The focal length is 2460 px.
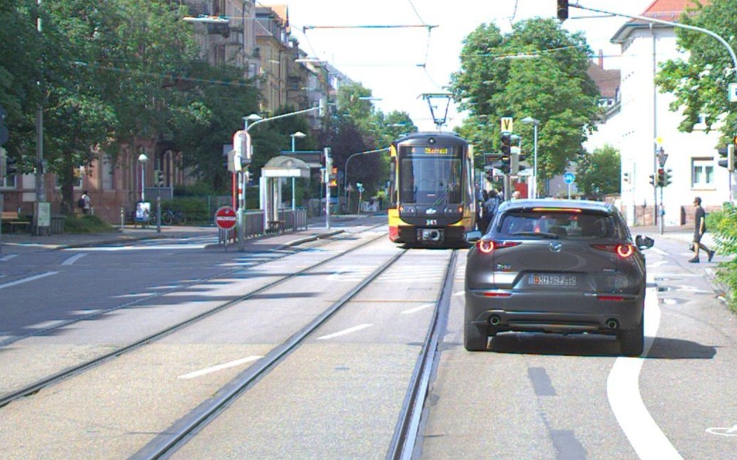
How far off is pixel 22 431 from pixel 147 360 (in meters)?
7.10

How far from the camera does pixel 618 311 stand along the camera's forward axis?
23417 mm

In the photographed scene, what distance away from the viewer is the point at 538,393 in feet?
63.2

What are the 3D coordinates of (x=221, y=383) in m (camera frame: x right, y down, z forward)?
(-1.20, 1.24, 20.09)

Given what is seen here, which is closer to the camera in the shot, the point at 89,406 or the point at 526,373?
the point at 89,406

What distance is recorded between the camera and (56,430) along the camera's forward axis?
15.9 metres

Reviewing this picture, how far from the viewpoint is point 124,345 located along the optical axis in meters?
25.5

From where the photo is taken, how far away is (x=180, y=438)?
51.1ft

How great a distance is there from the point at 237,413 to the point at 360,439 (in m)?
2.38

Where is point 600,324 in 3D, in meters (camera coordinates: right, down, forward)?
(2.22, 0.90, 23.47)

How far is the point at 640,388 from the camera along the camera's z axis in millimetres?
19813

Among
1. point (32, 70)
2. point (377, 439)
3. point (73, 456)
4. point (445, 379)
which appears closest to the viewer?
point (73, 456)

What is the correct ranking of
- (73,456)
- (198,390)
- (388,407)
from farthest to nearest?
(198,390) → (388,407) → (73,456)

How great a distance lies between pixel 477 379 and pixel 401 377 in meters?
0.77

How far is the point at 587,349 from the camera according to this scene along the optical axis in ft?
82.6

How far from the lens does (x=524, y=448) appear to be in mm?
14892

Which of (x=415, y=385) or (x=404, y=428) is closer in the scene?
(x=404, y=428)

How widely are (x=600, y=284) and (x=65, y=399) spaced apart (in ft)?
21.4

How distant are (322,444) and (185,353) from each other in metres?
9.11

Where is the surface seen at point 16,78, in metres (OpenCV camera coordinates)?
(-11.09, -4.75, 78.18)

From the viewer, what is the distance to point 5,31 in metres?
79.8

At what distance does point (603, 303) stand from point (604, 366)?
3.51 feet

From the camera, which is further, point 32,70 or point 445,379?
point 32,70
